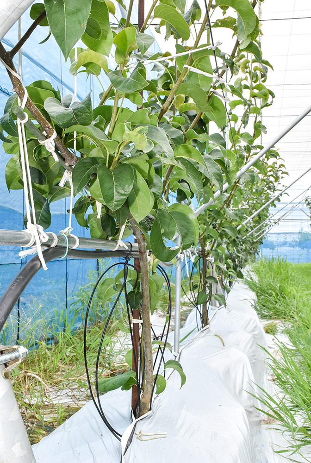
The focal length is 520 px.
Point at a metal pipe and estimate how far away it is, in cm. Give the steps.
Position in the image: (177, 303)
Edge pixels: (176, 356), (178, 236)
Size in pixels = √((178 − 176)² + (356 − 236)²) = 120 px
True size ≈ 45.5 cm
Depth = focal length × true size ÷ size in pixels = 520 × 45.5 ÷ 120 = 197.2 cm
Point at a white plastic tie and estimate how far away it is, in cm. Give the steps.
Position in the image: (50, 145)
Edge pixels: (45, 132), (56, 161)
Size in pixels = √((56 − 45)² + (161 − 132)²) = 31 px
True size ≈ 5.9 cm
Depth = focal length × true size ÷ size in pixels = 520 × 5.9 ÷ 31 = 99.0 cm
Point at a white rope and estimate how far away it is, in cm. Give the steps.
Position in the image: (62, 184)
Edge pixels: (66, 169), (69, 232)
Size in pixels = √((69 − 66)² + (232 − 169)²) = 63 px
True size ≈ 13.1 cm
Depth = focal length × true size ÷ size in pixels = 520 × 13.1 ÷ 63 = 108.1 cm
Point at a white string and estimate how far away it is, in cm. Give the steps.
Position in the image: (178, 54)
Edge pixels: (128, 66), (221, 42)
Size in pixels = √((221 − 128)² + (66 − 42)²) = 96 px
True size ≈ 20.0 cm
Depth = focal length × true size ÷ size in pixels = 520 × 20.0 ÷ 96 = 108.3 cm
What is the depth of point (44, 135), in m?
0.96
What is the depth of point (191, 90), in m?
1.23
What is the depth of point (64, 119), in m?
0.91
